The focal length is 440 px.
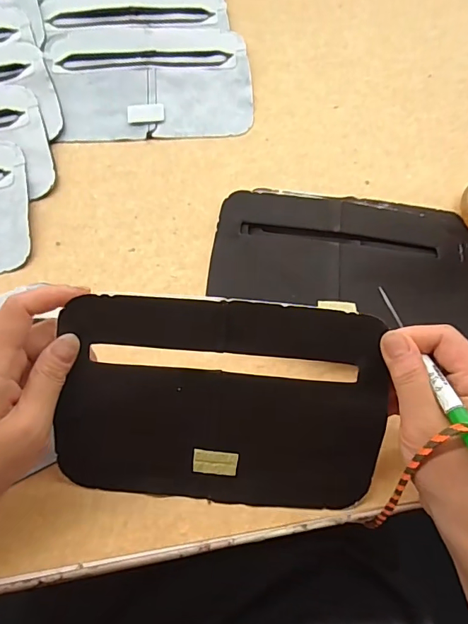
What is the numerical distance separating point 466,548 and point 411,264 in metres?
0.20

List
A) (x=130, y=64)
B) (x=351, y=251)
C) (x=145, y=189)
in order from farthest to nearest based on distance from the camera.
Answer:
(x=130, y=64), (x=145, y=189), (x=351, y=251)

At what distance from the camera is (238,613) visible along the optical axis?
39.8 cm

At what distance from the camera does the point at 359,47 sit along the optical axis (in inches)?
17.42

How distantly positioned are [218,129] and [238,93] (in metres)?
0.05

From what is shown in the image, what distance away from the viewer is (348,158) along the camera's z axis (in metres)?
0.40

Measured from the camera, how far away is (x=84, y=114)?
398 mm

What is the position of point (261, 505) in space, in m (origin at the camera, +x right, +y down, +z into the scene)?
(0.018, 0.124, 0.283)

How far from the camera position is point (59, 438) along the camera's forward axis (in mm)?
270

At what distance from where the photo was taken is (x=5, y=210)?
13.99 inches

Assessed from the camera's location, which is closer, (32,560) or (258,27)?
(32,560)

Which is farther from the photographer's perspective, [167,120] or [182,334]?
[167,120]

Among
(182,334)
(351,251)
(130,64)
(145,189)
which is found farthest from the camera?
(130,64)

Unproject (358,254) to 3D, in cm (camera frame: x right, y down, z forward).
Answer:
(9.6, -4.4, 33.7)

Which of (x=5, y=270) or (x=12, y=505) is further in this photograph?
(x=5, y=270)

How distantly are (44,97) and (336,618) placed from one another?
547 millimetres

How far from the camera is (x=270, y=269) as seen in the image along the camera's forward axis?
338mm

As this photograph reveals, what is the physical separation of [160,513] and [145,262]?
0.18m

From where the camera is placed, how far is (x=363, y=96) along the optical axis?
422 millimetres

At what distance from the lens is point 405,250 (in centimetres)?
34.6

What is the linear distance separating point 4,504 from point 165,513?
10.1 cm

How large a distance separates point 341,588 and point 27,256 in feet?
1.35

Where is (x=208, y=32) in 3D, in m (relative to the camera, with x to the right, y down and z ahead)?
(-0.025, -0.274, 0.434)
